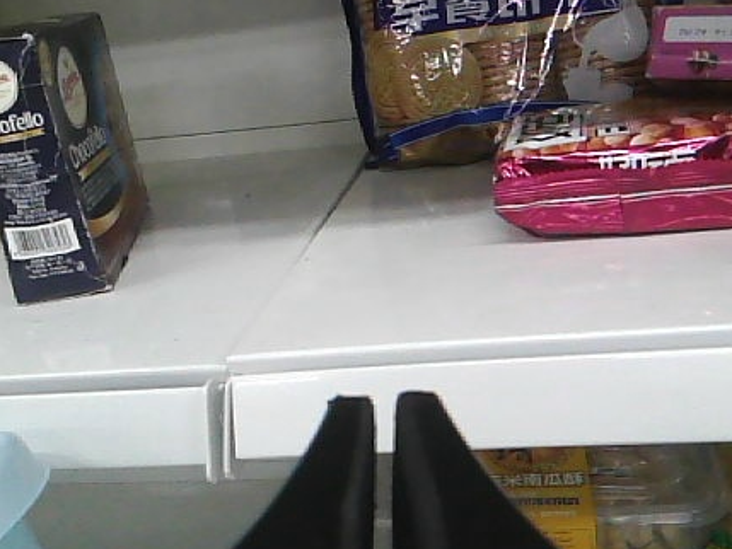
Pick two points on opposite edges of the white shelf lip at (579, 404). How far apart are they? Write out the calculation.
Real size ≈ 2.7 cm
Edges: (577, 357), (581, 444)
Apparent size = √((581 − 577)² + (444 − 357)²) = 87 px
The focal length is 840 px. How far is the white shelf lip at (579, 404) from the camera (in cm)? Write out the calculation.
Distance from the camera = focal length × real size ÷ apparent size = 840 × 2.7 ÷ 87 = 26.1 cm
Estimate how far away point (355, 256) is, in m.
0.39
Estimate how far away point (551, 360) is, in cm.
26.8
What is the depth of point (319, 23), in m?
0.60
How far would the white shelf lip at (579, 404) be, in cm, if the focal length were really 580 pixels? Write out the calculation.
Distance from the camera = focal length × real size ÷ apparent size = 580 × 2.7 ÷ 87 = 18.0 cm
